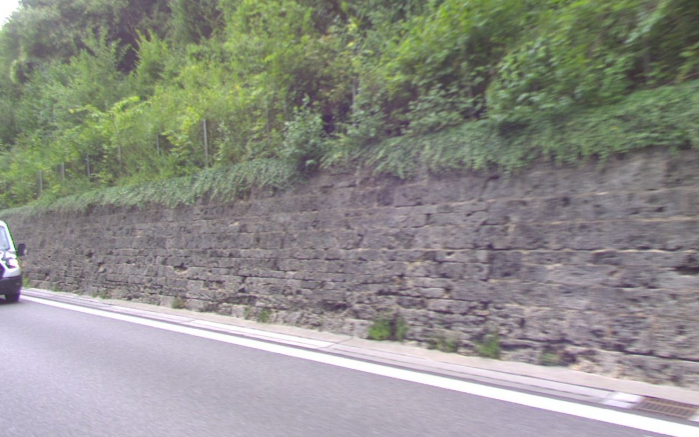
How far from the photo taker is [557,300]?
586 cm

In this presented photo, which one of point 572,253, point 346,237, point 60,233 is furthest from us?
point 60,233

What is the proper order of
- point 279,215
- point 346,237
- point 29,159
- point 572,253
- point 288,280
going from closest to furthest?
point 572,253, point 346,237, point 288,280, point 279,215, point 29,159

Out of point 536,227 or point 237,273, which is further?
point 237,273

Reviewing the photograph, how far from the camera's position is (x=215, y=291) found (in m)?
11.3

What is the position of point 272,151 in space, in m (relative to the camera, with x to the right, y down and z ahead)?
(-1.48, -1.27, 11.39)

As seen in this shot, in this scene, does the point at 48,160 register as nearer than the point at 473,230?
No

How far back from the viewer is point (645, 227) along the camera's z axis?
5.43 meters

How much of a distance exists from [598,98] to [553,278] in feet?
7.30

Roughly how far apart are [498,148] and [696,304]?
3038 millimetres

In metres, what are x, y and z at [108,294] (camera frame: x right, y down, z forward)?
(-6.13, 1.91, 15.24)

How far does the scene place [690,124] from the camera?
17.3ft

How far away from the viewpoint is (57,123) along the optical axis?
95.0 ft

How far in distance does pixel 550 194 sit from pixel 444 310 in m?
1.96

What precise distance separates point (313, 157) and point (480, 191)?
3745 mm

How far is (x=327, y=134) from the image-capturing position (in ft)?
32.5

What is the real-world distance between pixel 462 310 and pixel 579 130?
8.20 ft

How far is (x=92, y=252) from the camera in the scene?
16854 millimetres

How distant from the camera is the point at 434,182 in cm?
781

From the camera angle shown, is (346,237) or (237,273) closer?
(346,237)

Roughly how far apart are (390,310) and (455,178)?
198cm

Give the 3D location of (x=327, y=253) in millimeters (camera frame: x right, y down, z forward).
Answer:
(-335, 545, 9094)

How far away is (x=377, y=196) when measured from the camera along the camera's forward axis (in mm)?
8618
